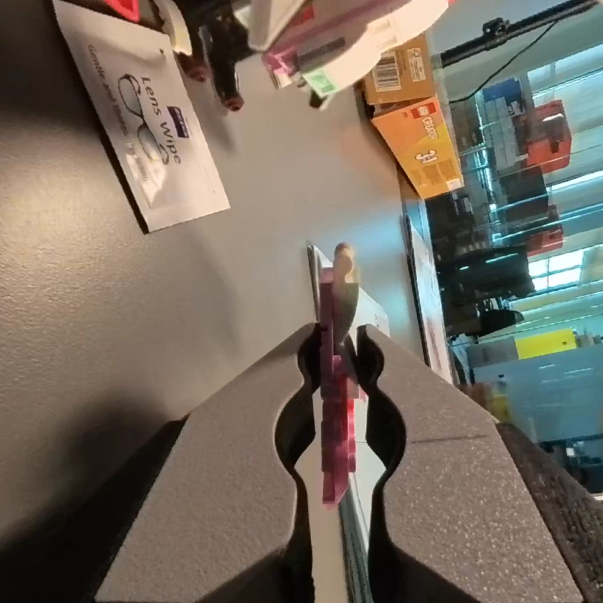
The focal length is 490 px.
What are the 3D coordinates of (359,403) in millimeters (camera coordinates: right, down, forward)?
(31, 56, 254)

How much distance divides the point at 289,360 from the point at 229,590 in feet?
0.192

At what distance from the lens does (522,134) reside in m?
3.945

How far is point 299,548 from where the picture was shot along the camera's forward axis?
71 mm

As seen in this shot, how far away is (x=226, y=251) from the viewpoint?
0.182 metres

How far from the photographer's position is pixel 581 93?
4.242 meters

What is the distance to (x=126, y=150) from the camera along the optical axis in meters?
0.144

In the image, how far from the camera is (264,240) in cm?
21.2

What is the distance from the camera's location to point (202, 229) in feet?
0.560

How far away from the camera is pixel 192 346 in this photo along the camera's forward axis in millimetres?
149

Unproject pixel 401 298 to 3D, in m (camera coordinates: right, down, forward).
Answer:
(0.089, 0.000, 0.432)

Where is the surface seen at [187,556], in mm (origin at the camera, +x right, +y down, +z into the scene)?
(-16, 37, 67)

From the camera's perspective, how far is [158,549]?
0.069 metres
